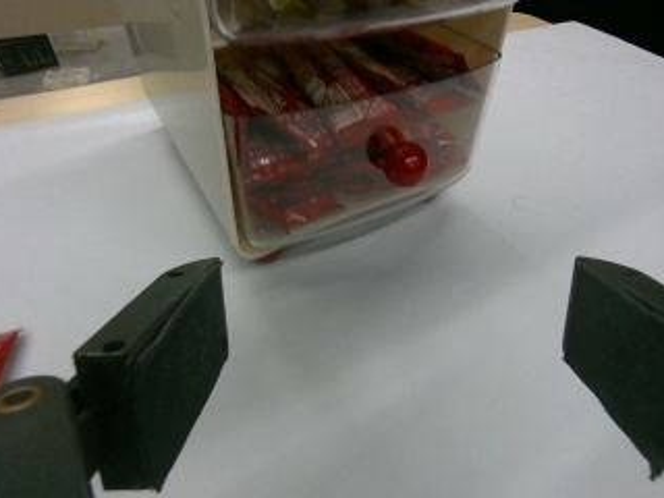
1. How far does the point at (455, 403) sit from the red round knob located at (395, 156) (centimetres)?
Approx. 9.4 centimetres
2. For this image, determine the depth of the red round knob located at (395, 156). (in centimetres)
Approx. 16.9 centimetres
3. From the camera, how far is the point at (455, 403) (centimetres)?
Approx. 16.1 centimetres
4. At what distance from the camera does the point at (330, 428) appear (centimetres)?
Approx. 15.4 centimetres
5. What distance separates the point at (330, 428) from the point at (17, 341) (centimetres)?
Approx. 12.5 centimetres
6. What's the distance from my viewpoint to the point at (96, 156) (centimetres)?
Approx. 26.7 centimetres
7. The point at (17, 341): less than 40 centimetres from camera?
Yes
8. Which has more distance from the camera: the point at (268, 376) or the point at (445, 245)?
The point at (445, 245)
